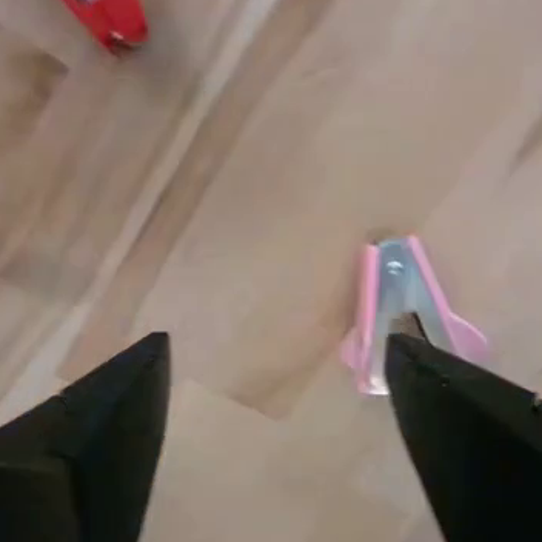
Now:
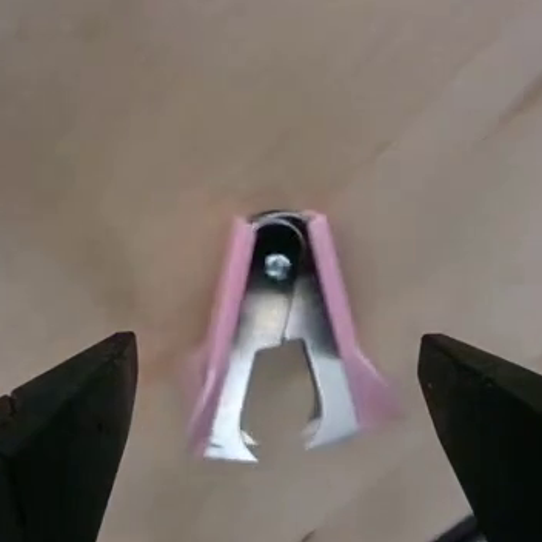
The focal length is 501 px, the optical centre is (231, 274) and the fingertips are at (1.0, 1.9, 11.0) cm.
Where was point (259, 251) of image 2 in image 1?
[384, 261]
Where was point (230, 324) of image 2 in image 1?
[374, 303]
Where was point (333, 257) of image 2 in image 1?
[426, 260]
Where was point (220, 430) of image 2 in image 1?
[374, 375]
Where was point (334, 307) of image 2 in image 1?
[433, 289]
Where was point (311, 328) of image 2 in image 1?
[421, 304]
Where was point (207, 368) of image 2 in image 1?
[362, 335]
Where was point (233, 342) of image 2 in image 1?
[378, 315]
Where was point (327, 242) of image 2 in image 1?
[420, 252]
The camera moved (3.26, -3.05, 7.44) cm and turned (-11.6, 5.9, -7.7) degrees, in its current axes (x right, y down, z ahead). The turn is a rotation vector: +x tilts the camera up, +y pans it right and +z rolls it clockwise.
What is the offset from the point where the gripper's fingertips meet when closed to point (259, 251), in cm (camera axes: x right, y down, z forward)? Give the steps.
Same point in image 1: (384, 261)
Lens distortion: small
With the camera's turn undone = (384, 261) rotated by (11.6, -5.9, 7.7) degrees = (339, 177)
Disparity in x = 339 - 259 = 80 px
Pixels from centre = 339 - 231 = 108 px
Depth = (focal length * move right - pixels from centre * move ahead) / disparity = (501 * 3.26 - 108 * 7.44) / 80 = (1633.26 - 803.52) / 80 = 829.74 / 80 = 10.4 cm
Right of the camera = (x - centre x) * depth / focal length = (259 - 231) * 10.4 / 501 = 0.6 cm
Down from the camera = (y - centre y) * depth / focal length = (251 - 274) * 10.4 / 501 = -0.5 cm
Offset = (right, down, depth) - fingertips = (0.6, -0.5, 10.4) - (1.0, 1.9, 11.0) = (-0.4, -2.4, -0.6) cm
If I closed now, would that point be between the fingertips? no
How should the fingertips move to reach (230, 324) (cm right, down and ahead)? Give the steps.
Same point in image 1: (374, 303)
Lens distortion: small
With the camera's turn undone = (374, 303) rotated by (11.6, -5.9, 7.7) degrees = (322, 217)
Disparity in y = 217 - 324 = -107 px
Pixels from centre = 217 - 274 = -57 px
Depth = (focal length * move down - pixels from centre * move ahead) / disparity = (501 * (-3.05) - (-57) * 7.44) / (-107) = (-1528.05 - (-424.08)) / (-107) = -1103.97 / (-107) = 10.3 cm
Right of the camera = (x - centre x) * depth / focal length = (230 - 231) * 10.3 / 501 = 0.0 cm
Down from the camera = (y - centre y) * depth / focal length = (324 - 274) * 10.3 / 501 = 1.0 cm
Offset = (right, down, depth) - fingertips = (0.0, 1.0, 10.3) - (1.0, 1.9, 11.0) = (-1.0, -0.9, -0.7) cm
If I closed now, would that point be between the fingertips? maybe
